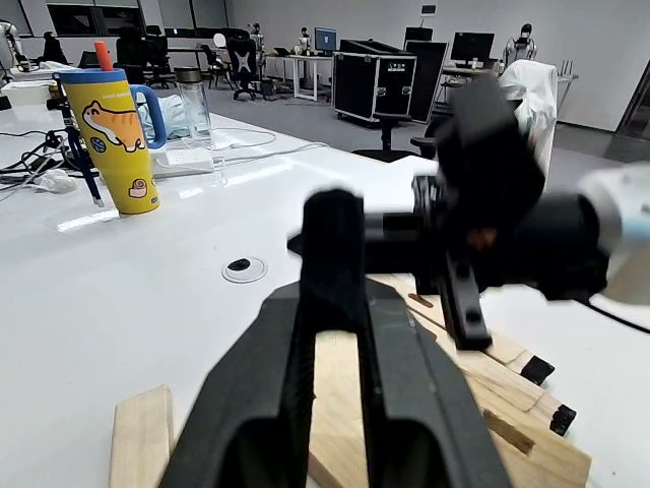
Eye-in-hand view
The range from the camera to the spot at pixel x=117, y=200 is 51.1 cm.
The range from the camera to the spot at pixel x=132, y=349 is 29.6 cm.
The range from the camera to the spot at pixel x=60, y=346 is 29.6 cm.
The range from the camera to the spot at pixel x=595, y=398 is 27.0 cm.
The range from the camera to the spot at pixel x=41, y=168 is 64.8 cm.
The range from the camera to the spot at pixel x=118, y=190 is 49.9 cm.
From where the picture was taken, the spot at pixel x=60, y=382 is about 26.4 cm away.
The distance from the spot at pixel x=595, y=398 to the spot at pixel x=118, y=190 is 66.6 cm.
